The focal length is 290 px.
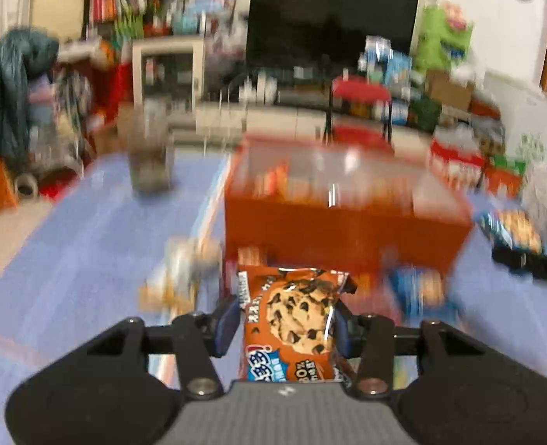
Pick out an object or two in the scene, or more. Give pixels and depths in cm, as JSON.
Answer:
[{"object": "orange chocolate-chip cookie packet", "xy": [291, 319], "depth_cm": 13.1}]

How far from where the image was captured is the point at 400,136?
1.47m

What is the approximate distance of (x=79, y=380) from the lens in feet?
0.17

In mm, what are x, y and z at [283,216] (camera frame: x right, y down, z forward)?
(10, -6, 290)

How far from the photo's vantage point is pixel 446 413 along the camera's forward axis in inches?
1.70

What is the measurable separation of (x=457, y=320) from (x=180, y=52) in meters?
1.81

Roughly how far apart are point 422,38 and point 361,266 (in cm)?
198.7

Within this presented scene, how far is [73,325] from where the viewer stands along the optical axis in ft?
0.78

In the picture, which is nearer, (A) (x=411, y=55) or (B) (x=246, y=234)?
(B) (x=246, y=234)

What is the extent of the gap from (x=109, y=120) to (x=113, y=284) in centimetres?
160.3

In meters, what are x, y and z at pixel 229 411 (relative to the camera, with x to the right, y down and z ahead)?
(-0.010, 0.040, 0.052)

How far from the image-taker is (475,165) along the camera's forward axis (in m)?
1.36

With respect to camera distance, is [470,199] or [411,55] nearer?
[470,199]

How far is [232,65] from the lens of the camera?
4.937 ft

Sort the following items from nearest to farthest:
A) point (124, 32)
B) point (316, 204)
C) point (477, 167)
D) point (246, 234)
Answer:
point (316, 204), point (246, 234), point (477, 167), point (124, 32)

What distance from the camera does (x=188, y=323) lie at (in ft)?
0.31

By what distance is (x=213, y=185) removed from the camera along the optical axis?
0.49 m

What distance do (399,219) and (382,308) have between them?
0.09 m
